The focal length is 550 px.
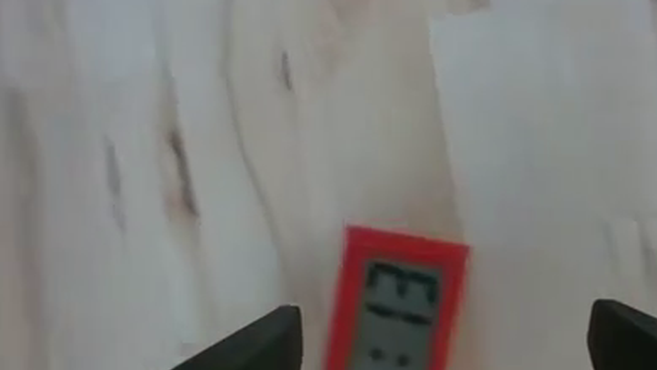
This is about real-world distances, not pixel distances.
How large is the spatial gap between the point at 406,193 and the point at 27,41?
12.8 cm

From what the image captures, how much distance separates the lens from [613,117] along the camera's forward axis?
15.9cm

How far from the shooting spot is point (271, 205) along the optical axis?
0.170 meters

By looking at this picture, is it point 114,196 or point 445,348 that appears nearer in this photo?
point 445,348

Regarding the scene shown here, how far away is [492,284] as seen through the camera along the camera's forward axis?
0.157 metres

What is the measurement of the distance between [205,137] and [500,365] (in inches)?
4.44

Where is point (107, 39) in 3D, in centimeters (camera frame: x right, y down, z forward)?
(-6.8, -4.5, 18.5)

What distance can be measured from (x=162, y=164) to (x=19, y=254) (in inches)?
2.01

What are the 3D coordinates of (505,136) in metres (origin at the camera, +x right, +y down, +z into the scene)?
(0.054, -0.015, 0.163)

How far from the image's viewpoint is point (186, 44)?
0.181 metres

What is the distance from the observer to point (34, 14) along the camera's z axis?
19.0 cm

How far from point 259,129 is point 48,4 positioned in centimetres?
7.9

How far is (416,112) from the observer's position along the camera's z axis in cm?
16.8

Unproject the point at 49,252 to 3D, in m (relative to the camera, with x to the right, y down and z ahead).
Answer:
(-0.084, 0.021, 0.176)

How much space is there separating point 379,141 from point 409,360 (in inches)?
2.59

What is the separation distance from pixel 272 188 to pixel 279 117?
2.2 centimetres

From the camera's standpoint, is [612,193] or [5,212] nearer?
[612,193]

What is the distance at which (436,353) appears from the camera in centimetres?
14.5

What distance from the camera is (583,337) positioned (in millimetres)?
150

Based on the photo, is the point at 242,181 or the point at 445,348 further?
the point at 242,181

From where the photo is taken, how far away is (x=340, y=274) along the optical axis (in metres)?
0.150
